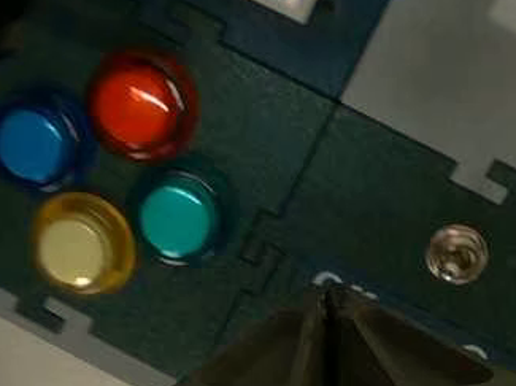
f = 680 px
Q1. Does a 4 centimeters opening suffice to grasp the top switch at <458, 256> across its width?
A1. Yes

